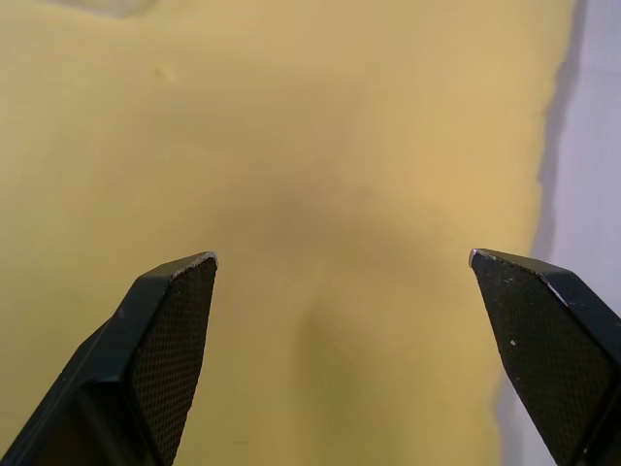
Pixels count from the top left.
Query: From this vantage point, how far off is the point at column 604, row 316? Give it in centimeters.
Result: 6.4
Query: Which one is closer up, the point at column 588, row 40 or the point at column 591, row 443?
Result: point at column 591, row 443
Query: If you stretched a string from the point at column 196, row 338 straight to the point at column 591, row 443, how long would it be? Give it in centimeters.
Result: 7.6
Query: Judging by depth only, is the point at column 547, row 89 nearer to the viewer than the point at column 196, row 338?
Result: No.
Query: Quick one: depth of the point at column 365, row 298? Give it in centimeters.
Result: 13.4
